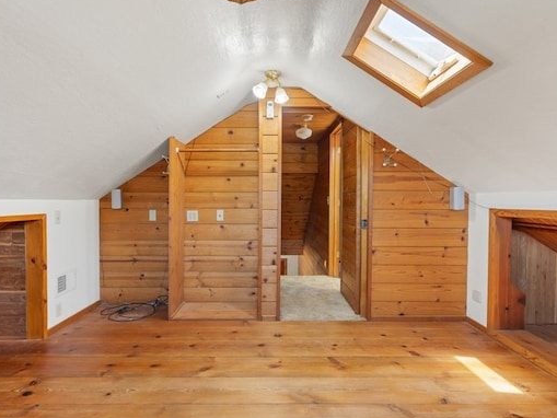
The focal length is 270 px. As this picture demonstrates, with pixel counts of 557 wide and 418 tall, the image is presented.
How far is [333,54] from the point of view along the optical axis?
179 centimetres

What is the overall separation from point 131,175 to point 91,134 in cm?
110

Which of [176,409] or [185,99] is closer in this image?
[176,409]

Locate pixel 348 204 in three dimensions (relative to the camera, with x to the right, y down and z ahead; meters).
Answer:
(0.79, -0.06, 3.10)

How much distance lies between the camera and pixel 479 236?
97.8 inches

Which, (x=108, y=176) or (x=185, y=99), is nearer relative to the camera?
(x=185, y=99)

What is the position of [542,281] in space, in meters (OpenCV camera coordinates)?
(2.44, 0.68, 2.59)

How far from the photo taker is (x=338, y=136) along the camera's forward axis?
3995 millimetres

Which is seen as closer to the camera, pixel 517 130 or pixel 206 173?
pixel 517 130

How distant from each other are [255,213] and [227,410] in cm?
181

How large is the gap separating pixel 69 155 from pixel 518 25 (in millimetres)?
2503

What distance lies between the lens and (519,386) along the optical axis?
1.71 meters

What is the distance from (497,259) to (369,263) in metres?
1.02

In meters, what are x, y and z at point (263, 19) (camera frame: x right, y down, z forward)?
(-0.09, -1.11, 1.56)

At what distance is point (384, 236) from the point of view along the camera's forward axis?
259 centimetres

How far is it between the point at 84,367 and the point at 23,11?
201cm

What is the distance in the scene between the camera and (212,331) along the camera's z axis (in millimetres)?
2316

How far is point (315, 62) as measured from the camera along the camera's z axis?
2000 mm

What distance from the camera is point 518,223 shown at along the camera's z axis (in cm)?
237

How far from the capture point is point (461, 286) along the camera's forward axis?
2.62 metres

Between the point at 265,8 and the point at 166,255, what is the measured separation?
2445mm

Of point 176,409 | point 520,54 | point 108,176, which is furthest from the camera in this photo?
point 108,176

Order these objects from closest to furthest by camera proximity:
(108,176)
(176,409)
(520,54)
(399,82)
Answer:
1. (520,54)
2. (176,409)
3. (399,82)
4. (108,176)
